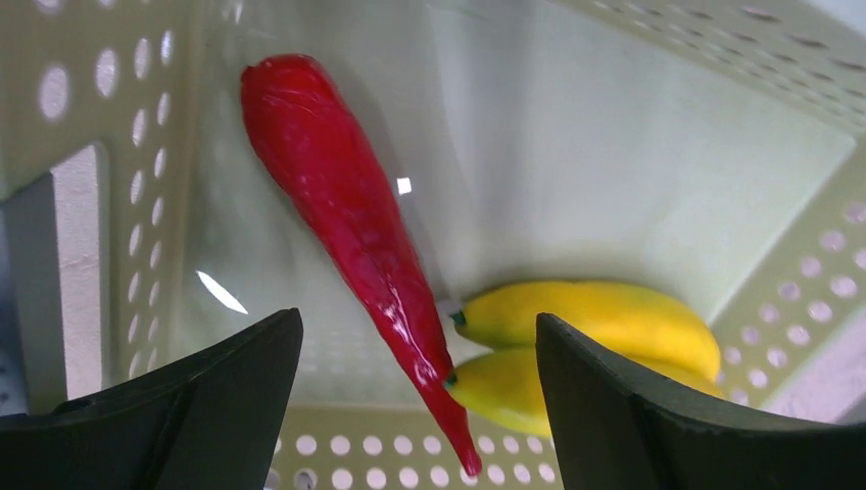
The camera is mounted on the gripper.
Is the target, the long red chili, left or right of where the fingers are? left
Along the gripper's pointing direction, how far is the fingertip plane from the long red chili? approx. 0.8 in
